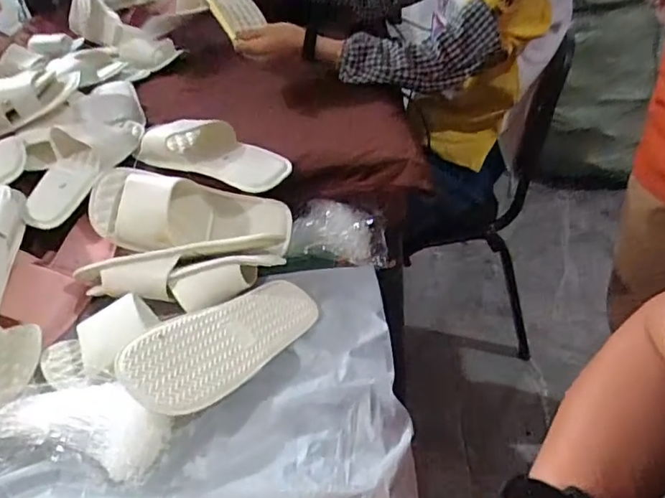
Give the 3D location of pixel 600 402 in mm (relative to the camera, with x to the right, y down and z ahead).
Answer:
(178, 102, 368)

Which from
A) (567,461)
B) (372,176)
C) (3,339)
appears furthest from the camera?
(372,176)

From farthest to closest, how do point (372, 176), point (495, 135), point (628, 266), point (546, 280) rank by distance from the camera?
1. point (546, 280)
2. point (495, 135)
3. point (628, 266)
4. point (372, 176)

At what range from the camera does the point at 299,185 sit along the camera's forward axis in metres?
0.762

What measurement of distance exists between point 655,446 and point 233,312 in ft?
1.384

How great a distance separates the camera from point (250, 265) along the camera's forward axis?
65.8 cm

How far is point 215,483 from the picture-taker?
497 millimetres

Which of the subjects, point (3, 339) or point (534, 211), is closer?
point (3, 339)

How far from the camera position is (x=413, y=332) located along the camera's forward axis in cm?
156.0

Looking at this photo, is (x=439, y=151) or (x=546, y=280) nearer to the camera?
(x=439, y=151)

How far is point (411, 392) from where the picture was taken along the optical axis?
139.3 centimetres

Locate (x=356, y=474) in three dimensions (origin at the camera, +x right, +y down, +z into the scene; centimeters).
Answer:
(2.2, 20.2, 49.7)

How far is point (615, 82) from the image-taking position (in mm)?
1641

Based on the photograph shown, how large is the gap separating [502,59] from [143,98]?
69.4 centimetres

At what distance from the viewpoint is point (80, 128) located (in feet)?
2.666

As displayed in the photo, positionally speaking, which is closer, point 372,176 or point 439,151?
point 372,176

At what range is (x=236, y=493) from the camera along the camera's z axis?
1.604ft

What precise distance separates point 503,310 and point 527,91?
0.654m

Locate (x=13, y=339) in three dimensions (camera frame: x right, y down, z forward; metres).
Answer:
(-0.365, 0.104, 0.635)

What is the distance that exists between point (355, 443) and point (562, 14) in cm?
92.5

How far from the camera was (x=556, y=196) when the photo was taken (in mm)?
1876

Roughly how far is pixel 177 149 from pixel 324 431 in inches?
19.51

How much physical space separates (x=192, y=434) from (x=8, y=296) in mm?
438
